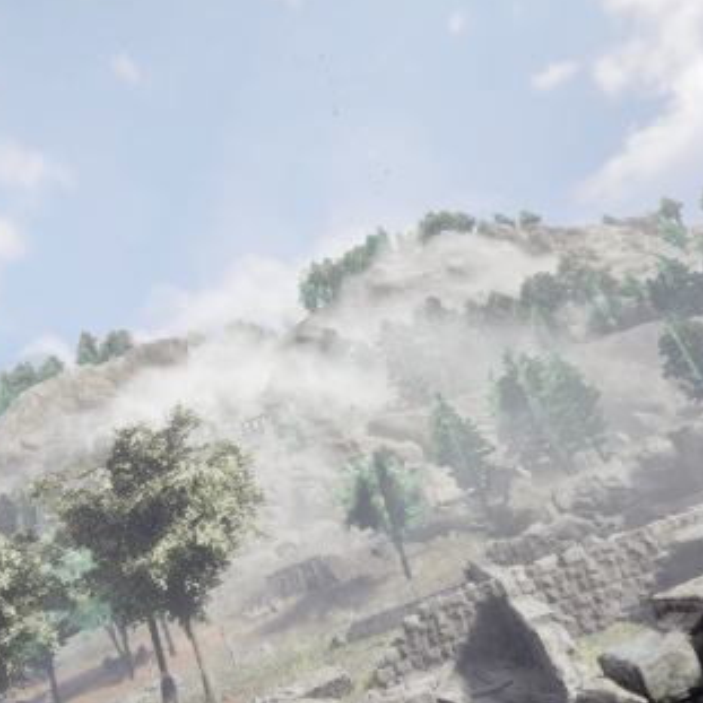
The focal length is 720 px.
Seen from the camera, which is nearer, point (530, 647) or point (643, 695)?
point (643, 695)

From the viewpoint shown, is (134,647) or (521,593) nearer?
(521,593)

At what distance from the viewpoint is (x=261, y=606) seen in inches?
2407

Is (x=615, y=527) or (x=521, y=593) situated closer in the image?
(x=521, y=593)

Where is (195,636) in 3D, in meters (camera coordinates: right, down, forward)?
(-6.37, 11.07, 28.84)

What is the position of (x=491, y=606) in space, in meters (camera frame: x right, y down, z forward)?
(4.07, 8.05, 25.28)

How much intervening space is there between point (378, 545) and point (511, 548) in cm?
3367

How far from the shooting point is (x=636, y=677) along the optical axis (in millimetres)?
8117

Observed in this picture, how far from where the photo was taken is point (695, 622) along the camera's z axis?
8.50 meters

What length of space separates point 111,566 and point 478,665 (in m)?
14.2

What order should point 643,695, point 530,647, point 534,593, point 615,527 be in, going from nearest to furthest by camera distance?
1. point 643,695
2. point 530,647
3. point 534,593
4. point 615,527

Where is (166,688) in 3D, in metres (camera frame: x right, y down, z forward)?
(-8.75, 15.24, 33.58)

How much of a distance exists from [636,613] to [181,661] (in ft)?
135

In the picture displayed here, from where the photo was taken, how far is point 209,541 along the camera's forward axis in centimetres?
2695

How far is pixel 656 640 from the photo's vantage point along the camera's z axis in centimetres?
863

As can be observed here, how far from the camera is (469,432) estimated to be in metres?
65.8

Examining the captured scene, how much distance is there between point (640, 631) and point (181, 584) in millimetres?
15687

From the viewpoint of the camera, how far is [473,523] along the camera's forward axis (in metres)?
62.9

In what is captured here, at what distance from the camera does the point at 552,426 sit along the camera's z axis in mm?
69347

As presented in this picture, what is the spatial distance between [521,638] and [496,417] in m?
57.2

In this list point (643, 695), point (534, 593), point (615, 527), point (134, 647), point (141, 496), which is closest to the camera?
point (643, 695)

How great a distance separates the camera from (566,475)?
198ft

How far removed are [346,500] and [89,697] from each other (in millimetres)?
24807
